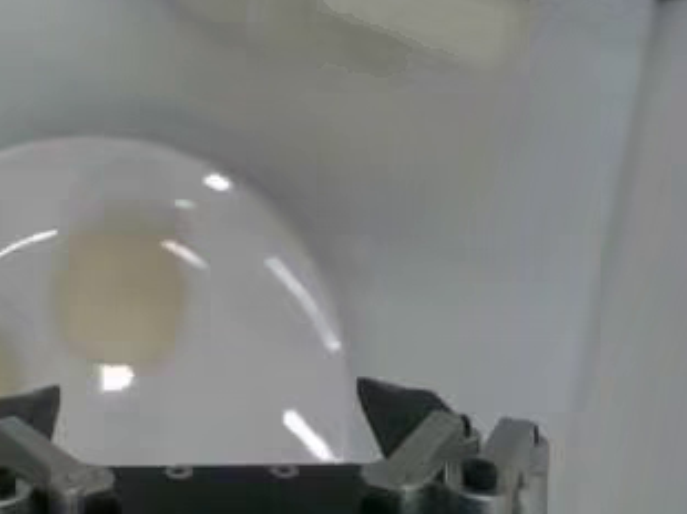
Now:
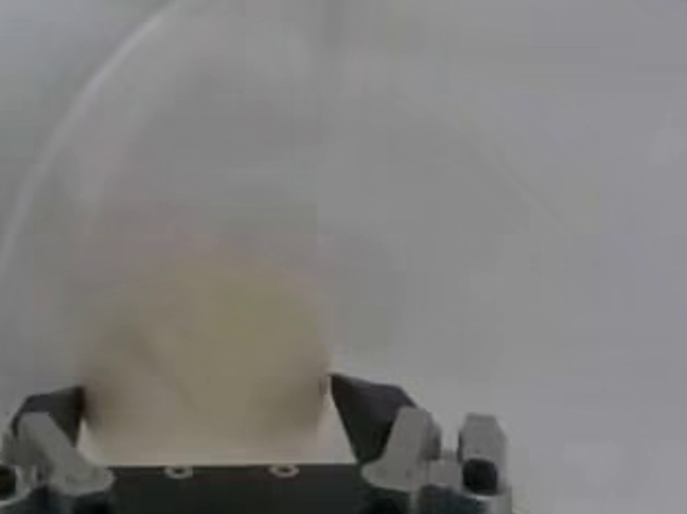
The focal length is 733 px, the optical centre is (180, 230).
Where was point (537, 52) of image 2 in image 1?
[175, 219]
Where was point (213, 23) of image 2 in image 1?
out of view
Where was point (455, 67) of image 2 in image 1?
[124, 224]
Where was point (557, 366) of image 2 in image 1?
[178, 410]
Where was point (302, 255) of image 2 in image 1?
[16, 328]
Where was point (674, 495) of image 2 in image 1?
hidden
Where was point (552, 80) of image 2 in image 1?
[185, 237]
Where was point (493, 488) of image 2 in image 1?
on the gripper
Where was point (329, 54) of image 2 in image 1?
[42, 210]
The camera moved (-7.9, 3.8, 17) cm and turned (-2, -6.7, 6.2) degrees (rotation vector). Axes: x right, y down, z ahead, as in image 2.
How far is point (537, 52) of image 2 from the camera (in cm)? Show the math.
In image 1: (175, 219)
Lens distortion: small
Corrected for the turn = (175, 219) rotated by (2, 6.7, -6.2) degrees = (258, 189)
Parallax in x = 258 - 537 = -279 px
Pixels from centre = 258 - 180 = 78 px
Depth = (focal length · move right - pixels from centre · move ahead) / parallax = (733 · (-7.9) - 78 · 17) / (-279) = (-5790.7 - 1326) / (-279) = -7116.7 / (-279) = 25.5 cm
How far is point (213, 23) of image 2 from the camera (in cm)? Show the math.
In image 1: out of view, so can't triangulate
Depth by eye ≈ 22.7 cm
